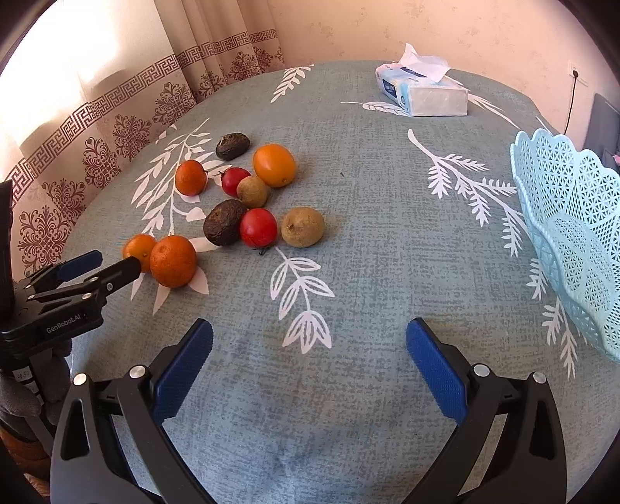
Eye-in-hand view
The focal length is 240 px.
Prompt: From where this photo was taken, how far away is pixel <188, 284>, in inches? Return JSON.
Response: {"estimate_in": 6.5}

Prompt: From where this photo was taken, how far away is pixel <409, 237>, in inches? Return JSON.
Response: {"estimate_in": 5.8}

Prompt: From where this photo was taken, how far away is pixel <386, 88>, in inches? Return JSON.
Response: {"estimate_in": 10.7}

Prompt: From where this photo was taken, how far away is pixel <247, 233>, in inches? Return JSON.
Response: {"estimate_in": 6.2}

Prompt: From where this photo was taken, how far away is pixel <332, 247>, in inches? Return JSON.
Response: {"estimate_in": 6.2}

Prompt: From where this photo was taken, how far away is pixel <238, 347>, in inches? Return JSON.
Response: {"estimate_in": 5.1}

